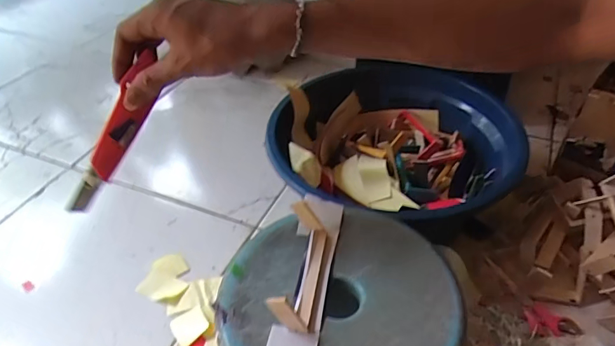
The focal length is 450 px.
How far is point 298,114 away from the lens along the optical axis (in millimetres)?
704

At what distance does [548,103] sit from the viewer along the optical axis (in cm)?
91.3

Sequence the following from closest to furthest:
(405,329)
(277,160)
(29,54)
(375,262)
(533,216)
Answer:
(405,329), (375,262), (277,160), (533,216), (29,54)

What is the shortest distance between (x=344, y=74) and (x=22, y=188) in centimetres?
58.4

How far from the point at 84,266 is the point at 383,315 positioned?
46.0cm

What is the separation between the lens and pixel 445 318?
39.8cm

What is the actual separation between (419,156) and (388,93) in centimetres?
11.3

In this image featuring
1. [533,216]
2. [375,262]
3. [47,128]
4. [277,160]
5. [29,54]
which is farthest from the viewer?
[29,54]

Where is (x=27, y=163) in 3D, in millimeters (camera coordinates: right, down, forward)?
(-515, -17, 832)

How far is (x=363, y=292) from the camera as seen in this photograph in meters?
0.424

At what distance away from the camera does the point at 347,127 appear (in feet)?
2.519

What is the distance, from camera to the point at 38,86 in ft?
3.305

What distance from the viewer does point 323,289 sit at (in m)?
0.434

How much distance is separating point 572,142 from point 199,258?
1.906ft

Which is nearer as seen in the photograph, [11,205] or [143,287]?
[143,287]

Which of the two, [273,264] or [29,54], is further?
[29,54]

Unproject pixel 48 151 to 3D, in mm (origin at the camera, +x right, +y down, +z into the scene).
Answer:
(-483, -40, 845)

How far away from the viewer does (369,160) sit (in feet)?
2.266

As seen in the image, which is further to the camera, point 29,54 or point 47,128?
point 29,54

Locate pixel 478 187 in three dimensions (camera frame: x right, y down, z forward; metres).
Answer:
(0.257, 0.023, 0.683)

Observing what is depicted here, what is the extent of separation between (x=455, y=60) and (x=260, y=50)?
0.156 meters

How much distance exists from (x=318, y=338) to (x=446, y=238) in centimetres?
32.0

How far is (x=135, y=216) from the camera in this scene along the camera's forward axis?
0.707 m
